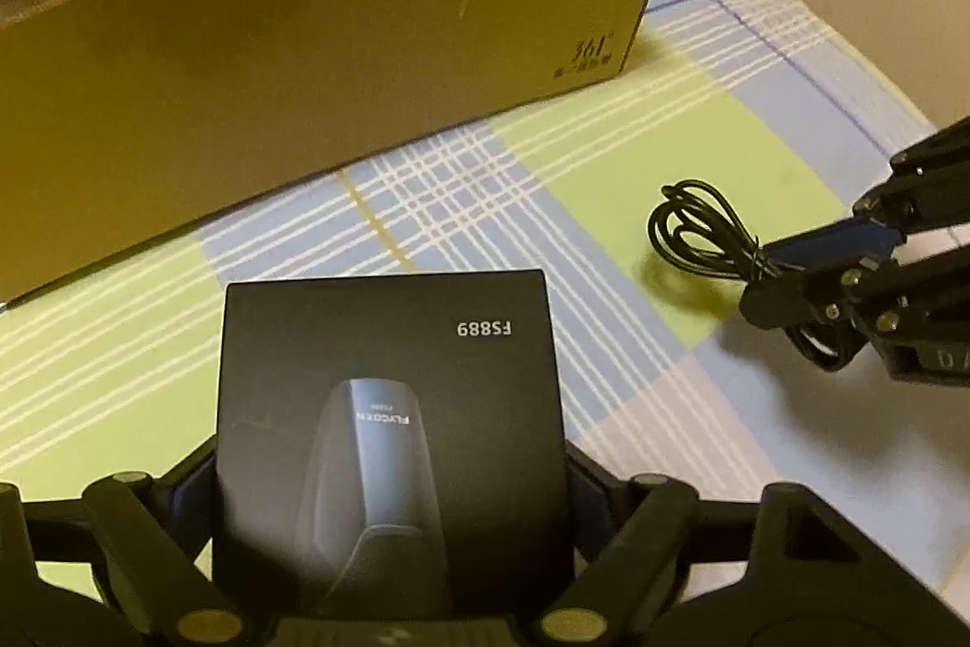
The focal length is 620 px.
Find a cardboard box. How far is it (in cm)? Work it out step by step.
Position in the image: (394, 478)
Edges: (217, 452), (564, 442)
Apparent size = sqrt((564 - 217)^2 + (452 - 442)^2) = 347 px
Actual size ≈ 7.5 cm
Distance = focal length * actual size / apparent size = 620 * 7.5 / 347 = 13.4 cm
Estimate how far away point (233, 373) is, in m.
0.137
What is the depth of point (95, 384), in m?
0.230
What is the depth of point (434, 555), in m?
0.118
